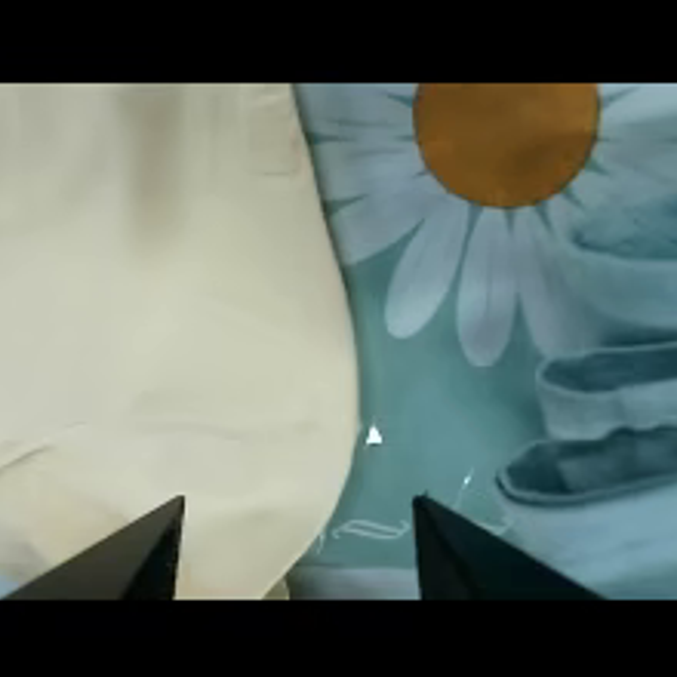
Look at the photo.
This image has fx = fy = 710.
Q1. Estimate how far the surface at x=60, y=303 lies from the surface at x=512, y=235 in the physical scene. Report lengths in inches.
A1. 6.2 inches

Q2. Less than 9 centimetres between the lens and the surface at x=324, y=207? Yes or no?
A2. No

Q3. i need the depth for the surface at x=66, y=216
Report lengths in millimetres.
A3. 220 millimetres

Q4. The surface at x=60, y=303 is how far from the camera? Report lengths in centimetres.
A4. 24.5 centimetres

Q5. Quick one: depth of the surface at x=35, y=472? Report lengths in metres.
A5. 0.296 metres

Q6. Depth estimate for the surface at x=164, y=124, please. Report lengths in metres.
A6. 0.190 metres

